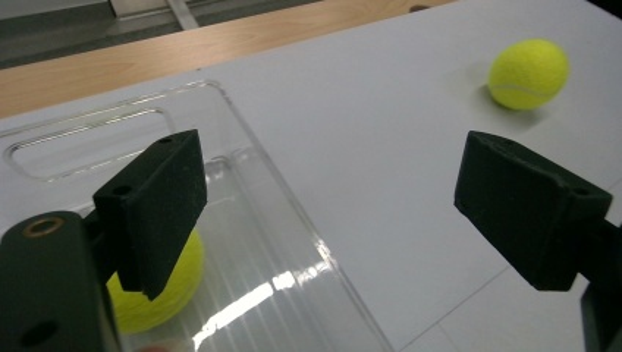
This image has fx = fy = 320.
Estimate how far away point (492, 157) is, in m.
0.084
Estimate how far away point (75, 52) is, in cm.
131.0
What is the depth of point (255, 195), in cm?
23.8
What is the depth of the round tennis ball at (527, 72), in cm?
30.5
